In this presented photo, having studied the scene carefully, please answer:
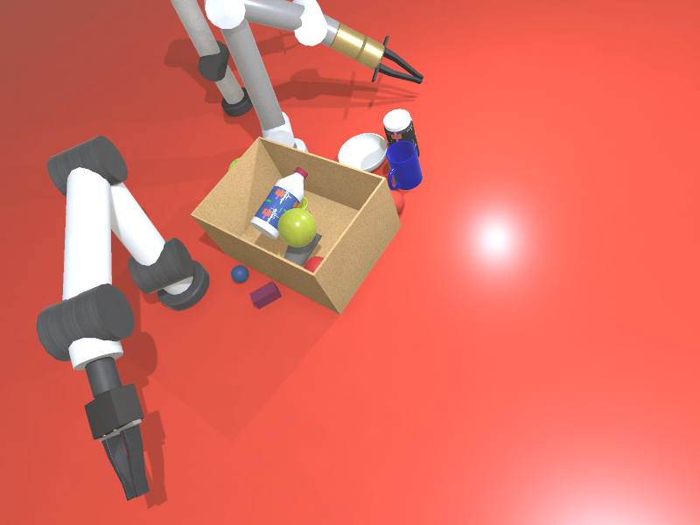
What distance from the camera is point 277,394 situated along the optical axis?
100.3 centimetres

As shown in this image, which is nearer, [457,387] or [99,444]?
[457,387]

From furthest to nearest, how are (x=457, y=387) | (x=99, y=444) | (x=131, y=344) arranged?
(x=131, y=344)
(x=99, y=444)
(x=457, y=387)

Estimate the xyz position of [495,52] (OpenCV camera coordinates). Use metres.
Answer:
(0.412, -0.592, 1.371)

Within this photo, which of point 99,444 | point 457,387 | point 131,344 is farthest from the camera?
point 131,344

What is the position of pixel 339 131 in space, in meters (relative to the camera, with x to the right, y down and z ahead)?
(-0.029, -0.372, 1.380)

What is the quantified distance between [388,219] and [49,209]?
1179mm

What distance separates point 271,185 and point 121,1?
1.71m

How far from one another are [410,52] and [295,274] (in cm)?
87.2

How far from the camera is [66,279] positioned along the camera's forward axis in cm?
83.0

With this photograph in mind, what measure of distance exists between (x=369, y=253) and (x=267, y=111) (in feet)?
1.48

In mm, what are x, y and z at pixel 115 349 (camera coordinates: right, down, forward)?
(-387, 143, 799)

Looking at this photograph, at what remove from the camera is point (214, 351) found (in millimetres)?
1104

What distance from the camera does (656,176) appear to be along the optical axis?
1023 mm

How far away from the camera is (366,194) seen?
3.634 feet

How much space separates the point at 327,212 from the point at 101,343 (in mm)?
618

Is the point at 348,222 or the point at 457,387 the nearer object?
the point at 457,387

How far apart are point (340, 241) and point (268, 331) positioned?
0.956ft

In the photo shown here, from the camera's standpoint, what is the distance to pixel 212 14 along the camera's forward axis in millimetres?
980

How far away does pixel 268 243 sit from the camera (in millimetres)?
1227

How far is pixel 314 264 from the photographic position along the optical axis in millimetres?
1065

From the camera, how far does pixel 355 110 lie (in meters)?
1.41

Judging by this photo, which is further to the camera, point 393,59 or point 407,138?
point 393,59
